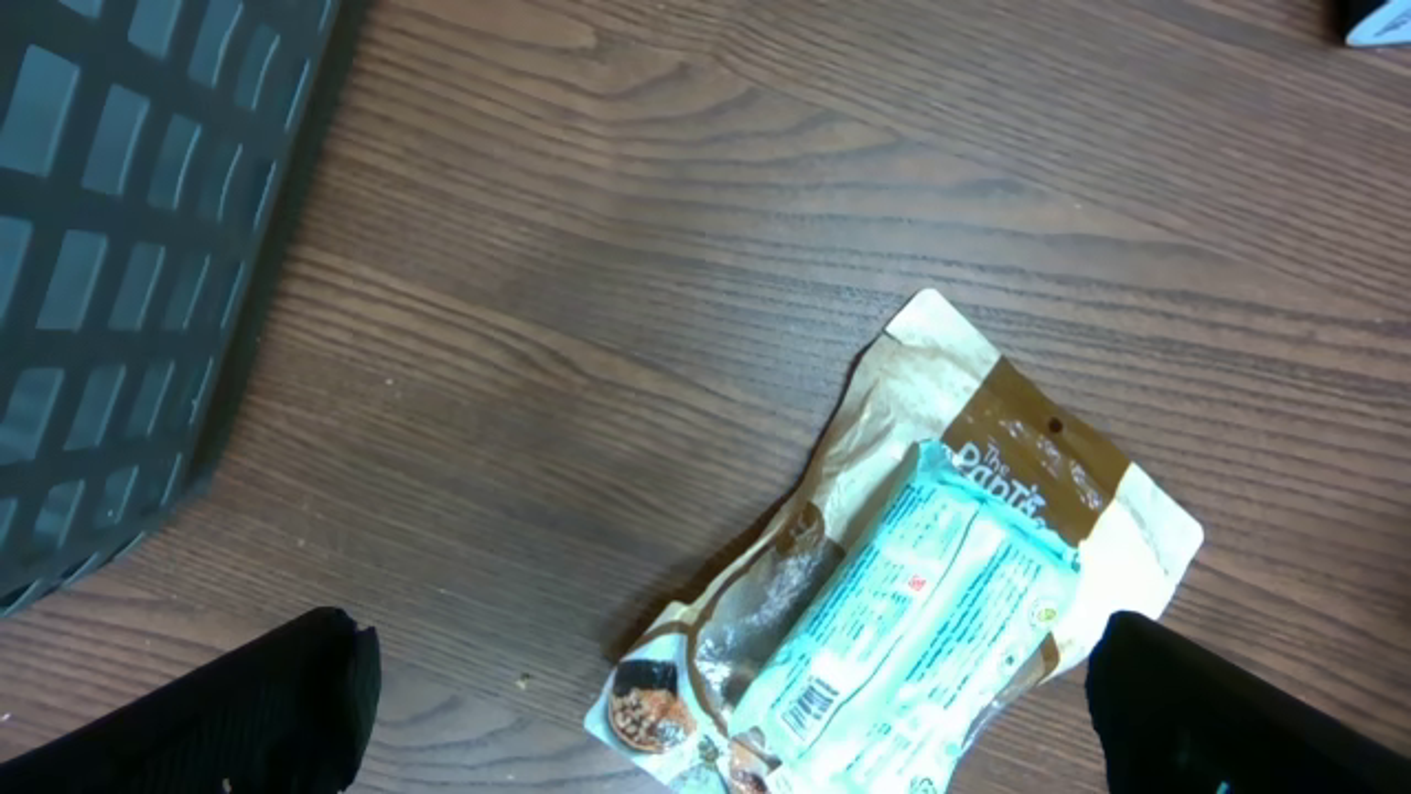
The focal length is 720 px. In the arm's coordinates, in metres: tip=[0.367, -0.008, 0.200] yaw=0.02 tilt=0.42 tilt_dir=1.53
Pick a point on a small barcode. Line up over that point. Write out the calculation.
Small barcode: at (816, 706)
Going straight down, the gripper lands at: (691, 460)
Offset right in the picture: about 0.045 m
Offset up in the picture: about -0.082 m
Picture right, in the arm's axes = (cos(yaw), sin(yaw)) = (cos(0.02), sin(0.02)) = (1.000, 0.020)
Picture up, in the arm's axes = (-sin(yaw), cos(yaw)) = (-0.020, 1.000)
Move = offset right * picture right + offset up * picture up = 0.045 * (1.000, 0.020) + (-0.082) * (-0.020, 1.000) = (0.047, -0.081) m
Goal = tip + move = (0.367, -0.008) + (0.047, -0.081) = (0.414, -0.089) m
Length of the move = sqrt(0.047^2 + (-0.081)^2) = 0.094 m
Lined up already (within 0.02 m)? 0.094 >= 0.02, so no
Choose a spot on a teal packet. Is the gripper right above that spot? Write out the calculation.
Teal packet: at (927, 618)
Going straight down, the gripper lands at: (691, 460)
Offset right in the picture: about 0.083 m
Offset up in the picture: about -0.049 m
Picture right, in the arm's axes = (cos(yaw), sin(yaw)) = (cos(0.02), sin(0.02)) = (1.000, 0.020)
Picture up, in the arm's axes = (-sin(yaw), cos(yaw)) = (-0.020, 1.000)
Move = offset right * picture right + offset up * picture up = 0.083 * (1.000, 0.020) + (-0.049) * (-0.020, 1.000) = (0.084, -0.047) m
Goal = tip + move = (0.367, -0.008) + (0.084, -0.047) = (0.451, -0.055) m
Length of the move = sqrt(0.084^2 + (-0.047)^2) = 0.096 m
Lined up (within 0.02 m)? 0.096 >= 0.02, so no
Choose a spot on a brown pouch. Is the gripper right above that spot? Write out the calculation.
Brown pouch: at (1004, 409)
Going straight down, the gripper lands at: (691, 460)
Offset right in the picture: about 0.124 m
Offset up in the picture: about 0.024 m
Picture right, in the arm's axes = (cos(yaw), sin(yaw)) = (cos(0.02), sin(0.02)) = (1.000, 0.020)
Picture up, in the arm's axes = (-sin(yaw), cos(yaw)) = (-0.020, 1.000)
Move = offset right * picture right + offset up * picture up = 0.124 * (1.000, 0.020) + 0.024 * (-0.020, 1.000) = (0.124, 0.026) m
Goal = tip + move = (0.367, -0.008) + (0.124, 0.026) = (0.491, 0.018) m
Length of the move = sqrt(0.124^2 + 0.026^2) = 0.127 m
Lined up (within 0.02 m)? 0.127 >= 0.02, so no
